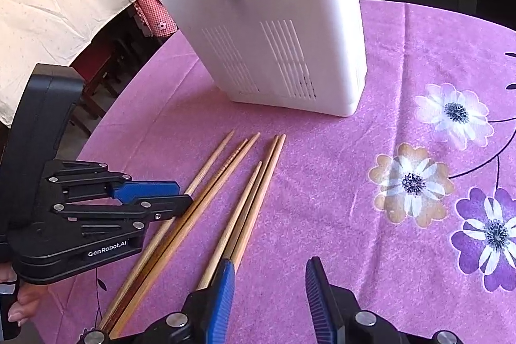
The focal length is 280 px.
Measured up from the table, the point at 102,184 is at six centimetres.
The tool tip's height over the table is five centimetres.
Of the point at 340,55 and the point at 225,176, the point at 340,55 is higher.
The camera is eighteen centimetres above the table.
